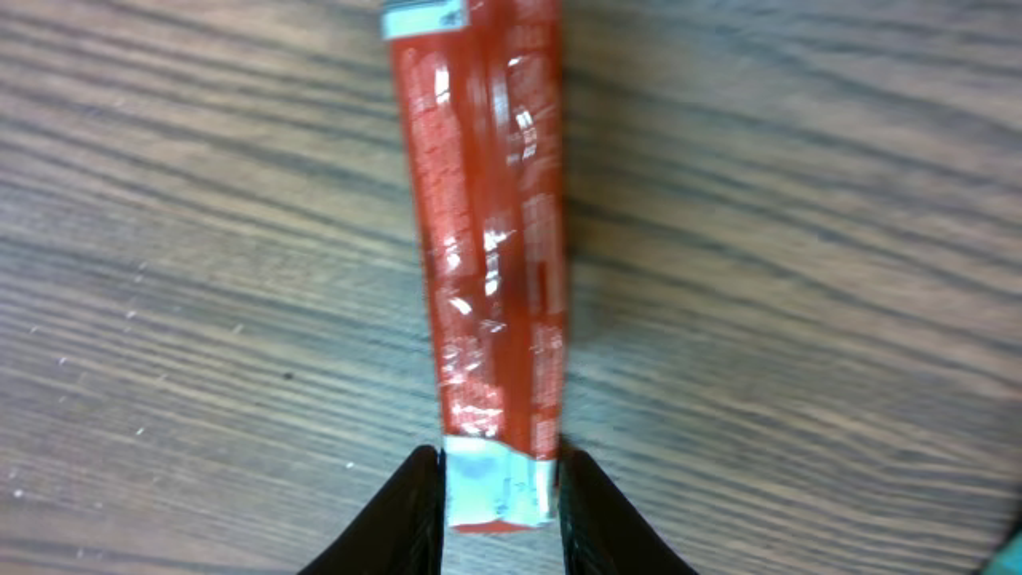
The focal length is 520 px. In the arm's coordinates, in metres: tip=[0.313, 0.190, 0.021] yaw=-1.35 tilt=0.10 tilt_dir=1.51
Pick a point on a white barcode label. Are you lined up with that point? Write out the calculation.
White barcode label: at (499, 479)
Going straight down, the gripper lands at: (512, 427)
Gap right in the image ≈ -0.003 m
Gap up in the image ≈ -0.012 m
Image right, in the arm's axes = (cos(yaw), sin(yaw)) = (cos(-1.35), sin(-1.35)) = (0.219, -0.976)
Image up, in the arm's axes = (-sin(yaw), cos(yaw)) = (0.976, 0.219)
Move = gap right * image right + gap up * image up = -0.003 * (0.219, -0.976) + (-0.012) * (0.976, 0.219) = (-0.012, 0.000) m
Goal = tip + move = (0.313, 0.190) + (-0.012, 0.000) = (0.301, 0.190) m
Length of the move = sqrt((-0.012)^2 + 0.000^2) = 0.012 m
Lined up (within 0.02 m)? 0.012 < 0.02, so yes
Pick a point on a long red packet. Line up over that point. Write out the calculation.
Long red packet: at (473, 47)
Going straight down, the gripper lands at: (512, 427)
Gap right in the image ≈ -0.008 m
Gap up in the image ≈ 0.073 m
Image right, in the arm's axes = (cos(yaw), sin(yaw)) = (cos(-1.35), sin(-1.35)) = (0.219, -0.976)
Image up, in the arm's axes = (-sin(yaw), cos(yaw)) = (0.976, 0.219)
Move = gap right * image right + gap up * image up = -0.008 * (0.219, -0.976) + 0.073 * (0.976, 0.219) = (0.069, 0.024) m
Goal = tip + move = (0.313, 0.190) + (0.069, 0.024) = (0.382, 0.214) m
Length of the move = sqrt(0.069^2 + 0.024^2) = 0.073 m
Lined up already (within 0.02 m)? 0.073 >= 0.02, so no
